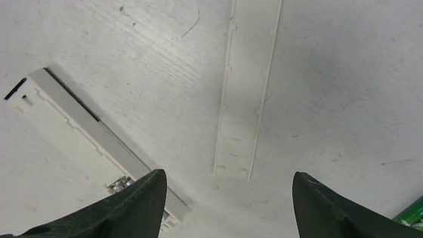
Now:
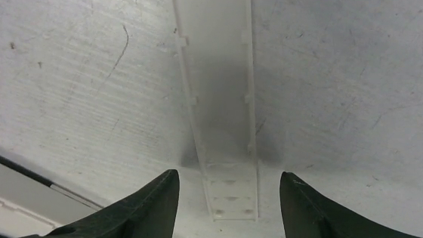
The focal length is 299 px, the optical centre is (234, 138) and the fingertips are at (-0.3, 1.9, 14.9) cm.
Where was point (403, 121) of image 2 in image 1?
[361, 110]
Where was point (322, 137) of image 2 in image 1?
[306, 113]
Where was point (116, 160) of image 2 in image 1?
[157, 108]
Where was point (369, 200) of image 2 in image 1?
[334, 174]
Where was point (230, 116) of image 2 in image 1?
[249, 85]
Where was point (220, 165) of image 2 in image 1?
[233, 125]
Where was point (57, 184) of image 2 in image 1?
[102, 122]
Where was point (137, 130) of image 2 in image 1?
[182, 85]
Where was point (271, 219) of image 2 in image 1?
[259, 182]
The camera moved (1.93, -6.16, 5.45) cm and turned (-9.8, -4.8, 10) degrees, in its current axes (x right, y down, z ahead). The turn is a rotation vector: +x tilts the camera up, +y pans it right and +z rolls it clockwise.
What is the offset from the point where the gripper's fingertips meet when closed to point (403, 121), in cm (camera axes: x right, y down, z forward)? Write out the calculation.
Match in image 1: (361, 110)
Lens distortion: small
With the camera's turn undone = (361, 110) rotated by (9.8, 4.8, -10) degrees = (385, 29)
Disparity in y = 29 - 121 = -92 px
Pixels from centre = 29 - 138 = -109 px
Depth = (focal length · move down - pixels from centre · move ahead) / disparity = (299 · (-6.16) - (-109) · 5.45) / (-92) = (-1841.84 - (-594.05)) / (-92) = -1247.79 / (-92) = 13.6 cm
Right of the camera = (x - centre x) · depth / focal length = (403 - 234) · 13.6 / 299 = 7.7 cm
Down from the camera = (y - centre y) · depth / focal length = (121 - 138) · 13.6 / 299 = -0.8 cm
From the fingertips = (right, down, depth) - fingertips = (7.7, -0.8, 13.6) - (-0.3, 1.9, 14.9) = (8.0, -2.7, -1.3) cm
Is that point where the fingertips would close? no
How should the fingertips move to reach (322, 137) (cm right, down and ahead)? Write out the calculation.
Match in image 1: (306, 113)
Lens distortion: small
With the camera's turn undone = (306, 113) rotated by (9.8, 4.8, -10) degrees = (326, 44)
Disparity in y = 44 - 137 = -93 px
Pixels from centre = 44 - 138 = -94 px
Depth = (focal length · move down - pixels from centre · move ahead) / disparity = (299 · (-6.16) - (-94) · 5.45) / (-93) = (-1841.84 - (-512.3)) / (-93) = -1329.54 / (-93) = 14.3 cm
Right of the camera = (x - centre x) · depth / focal length = (322 - 234) · 14.3 / 299 = 4.2 cm
Down from the camera = (y - centre y) · depth / focal length = (137 - 138) · 14.3 / 299 = 0.0 cm
From the fingertips = (right, down, depth) - fingertips = (4.2, 0.0, 14.3) - (-0.3, 1.9, 14.9) = (4.5, -1.9, -0.6) cm
Is that point where the fingertips would close? maybe
